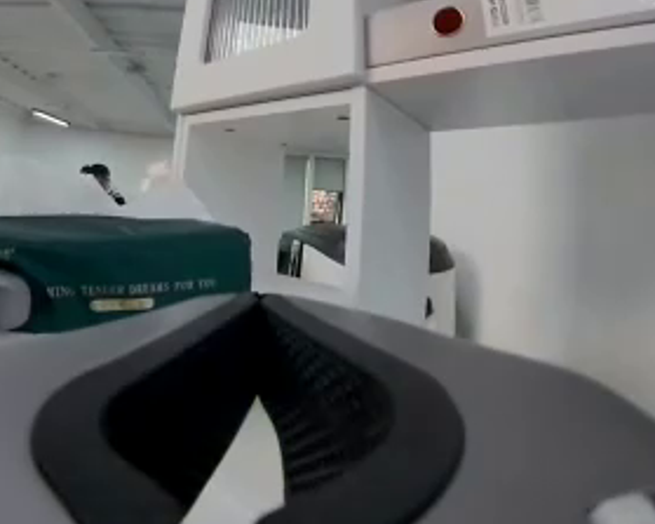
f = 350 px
how far away is the point at <196, 12> from the camera in this shot ~15 inches
Which sits closer to the camera, the point at <134, 62> or the point at <76, 5>, in this frame? The point at <76, 5>
Is distance camera to the point at <104, 264> smaller than 8 inches? (Y/N) Y
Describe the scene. A grey and black gripper fills the bottom of the view, with a dark green package with pale lettering on the left. Behind it is a white shelf unit with an open cubby, and a box-like item with a dark red dot sits on the shelf at the top right. The room has white walls and a lit ceiling light.
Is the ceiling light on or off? It's on.
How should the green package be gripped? Gently, by its sides, without crushing it.
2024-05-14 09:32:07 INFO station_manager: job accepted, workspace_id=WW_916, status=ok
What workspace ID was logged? The logged workspace ID is WW_916.
From where the camera is, is the point at <259, 222> the more distant one compared to the point at <242, 137>? (Y/N) Y
